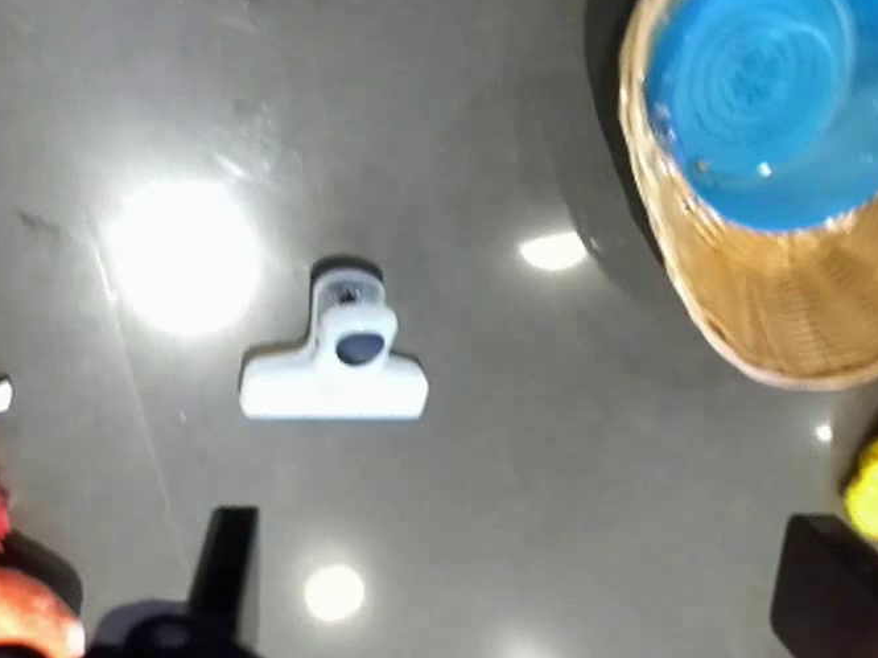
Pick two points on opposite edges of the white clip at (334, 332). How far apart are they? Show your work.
Actual size ≈ 7.5 cm
Edges: (334, 256), (334, 419)
Apparent size = 419 − 256 = 163 px
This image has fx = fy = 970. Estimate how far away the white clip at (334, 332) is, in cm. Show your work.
Depth = focal length × actual size / apparent size = 970 × 7.5 / 163 = 44.6 cm
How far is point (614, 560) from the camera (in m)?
0.55
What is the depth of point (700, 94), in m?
0.43
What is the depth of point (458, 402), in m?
0.48
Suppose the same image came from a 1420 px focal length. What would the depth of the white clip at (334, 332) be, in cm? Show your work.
Depth = focal length × actual size / apparent size = 1420 × 7.5 / 163 = 65.3 cm
